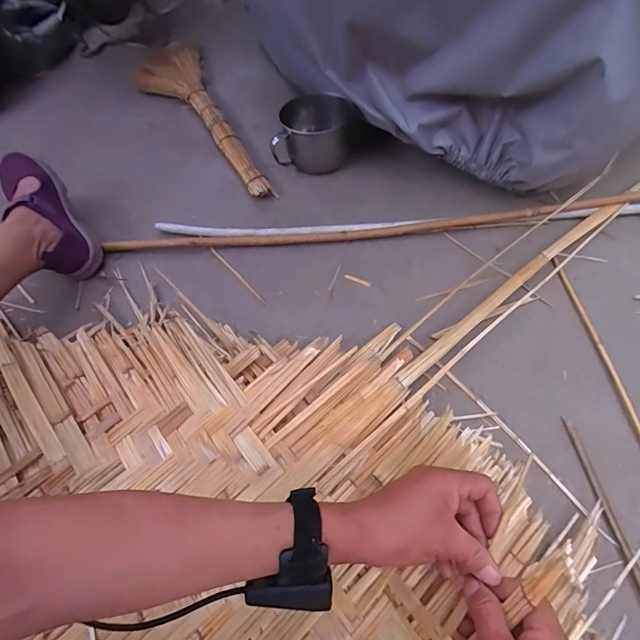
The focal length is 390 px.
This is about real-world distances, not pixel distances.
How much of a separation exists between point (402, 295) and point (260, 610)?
427mm

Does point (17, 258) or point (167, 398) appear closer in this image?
point (167, 398)

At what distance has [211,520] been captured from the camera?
27.3 centimetres

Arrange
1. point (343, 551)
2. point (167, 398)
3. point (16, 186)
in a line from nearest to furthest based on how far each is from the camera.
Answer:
point (343, 551)
point (167, 398)
point (16, 186)

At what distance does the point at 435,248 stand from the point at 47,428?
0.597m

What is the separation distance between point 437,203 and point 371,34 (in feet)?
0.968

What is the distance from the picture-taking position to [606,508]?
422 mm

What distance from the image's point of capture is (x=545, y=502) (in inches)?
16.64

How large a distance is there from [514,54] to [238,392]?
21.01 inches

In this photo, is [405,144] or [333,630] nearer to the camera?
[333,630]

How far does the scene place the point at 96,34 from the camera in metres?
1.138

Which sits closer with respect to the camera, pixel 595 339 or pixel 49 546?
pixel 49 546

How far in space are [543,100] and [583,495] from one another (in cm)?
48.2

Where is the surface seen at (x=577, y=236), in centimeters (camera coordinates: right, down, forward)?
(40.2, -13.0, 61.5)

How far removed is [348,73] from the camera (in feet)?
2.052

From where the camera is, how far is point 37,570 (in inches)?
9.07

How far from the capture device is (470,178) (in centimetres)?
71.2

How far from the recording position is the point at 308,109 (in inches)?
30.39

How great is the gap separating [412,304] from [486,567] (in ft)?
1.158

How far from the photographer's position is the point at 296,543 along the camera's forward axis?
28.6cm

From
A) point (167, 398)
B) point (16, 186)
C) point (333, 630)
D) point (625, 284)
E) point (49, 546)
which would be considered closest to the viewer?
point (49, 546)

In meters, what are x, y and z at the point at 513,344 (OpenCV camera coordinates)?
(0.261, 0.033, 0.531)

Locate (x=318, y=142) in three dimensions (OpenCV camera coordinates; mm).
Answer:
(-3, -330, 733)
